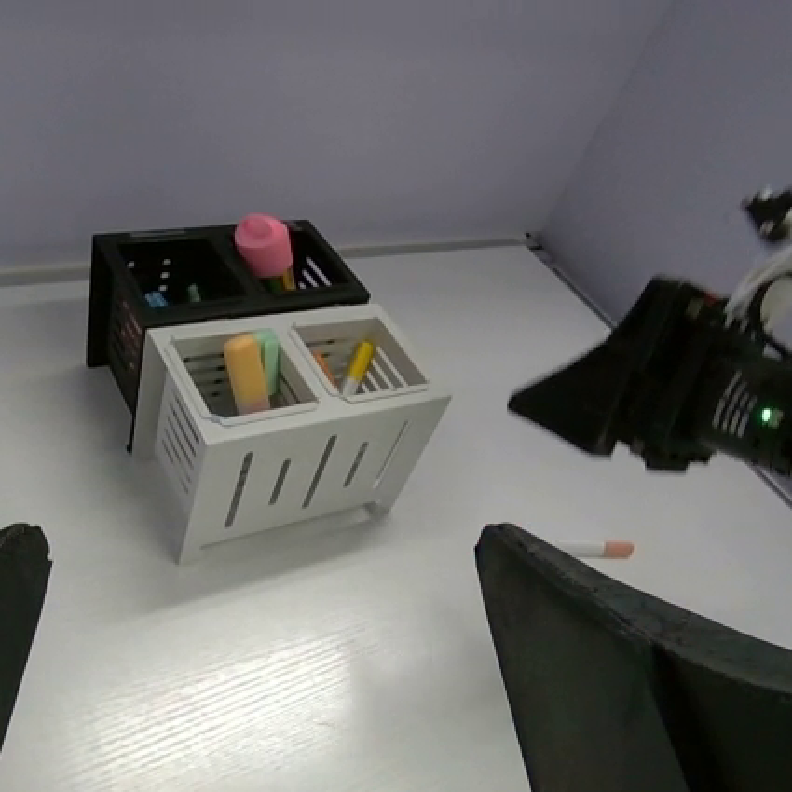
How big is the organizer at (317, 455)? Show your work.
Actual size ~ 23.1 cm
Opposite edges: (134, 454), (431, 380)
Size in the image = sqrt((431 - 134)**2 + (454 - 380)**2) = 306 px
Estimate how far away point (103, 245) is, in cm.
53.2
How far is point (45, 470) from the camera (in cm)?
54.4
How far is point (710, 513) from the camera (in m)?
0.697
